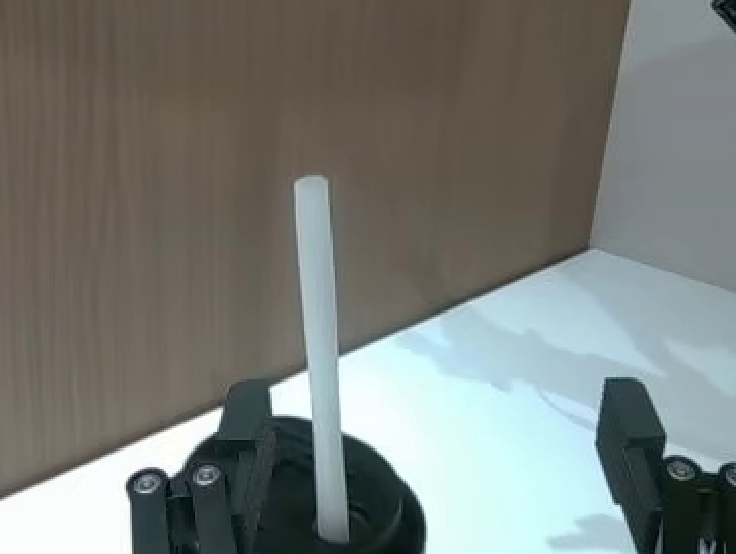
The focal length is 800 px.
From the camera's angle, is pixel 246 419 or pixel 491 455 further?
pixel 491 455

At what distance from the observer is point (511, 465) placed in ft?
1.548

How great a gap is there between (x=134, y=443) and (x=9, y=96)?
0.683 feet

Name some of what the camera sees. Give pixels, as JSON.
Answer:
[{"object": "white straw", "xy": [317, 341]}]

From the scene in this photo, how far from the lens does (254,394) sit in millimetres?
175

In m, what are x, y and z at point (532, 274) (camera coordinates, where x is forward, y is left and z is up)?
(0.774, -0.161, 0.002)

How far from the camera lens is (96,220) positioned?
0.393m

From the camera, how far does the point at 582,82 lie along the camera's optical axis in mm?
740

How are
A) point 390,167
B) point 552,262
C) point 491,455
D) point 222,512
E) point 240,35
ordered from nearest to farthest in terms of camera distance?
point 222,512
point 240,35
point 491,455
point 390,167
point 552,262

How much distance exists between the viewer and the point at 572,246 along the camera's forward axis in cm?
84.8

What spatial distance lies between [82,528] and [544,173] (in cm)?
51.0

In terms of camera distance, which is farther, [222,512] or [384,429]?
[384,429]

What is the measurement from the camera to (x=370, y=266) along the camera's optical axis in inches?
22.67

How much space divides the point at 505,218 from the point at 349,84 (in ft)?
0.857

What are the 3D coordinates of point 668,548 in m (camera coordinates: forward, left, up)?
(0.147, -0.056, -0.050)

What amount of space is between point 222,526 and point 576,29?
64.4 centimetres

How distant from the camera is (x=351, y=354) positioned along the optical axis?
1.901 ft

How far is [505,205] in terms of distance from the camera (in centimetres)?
70.2
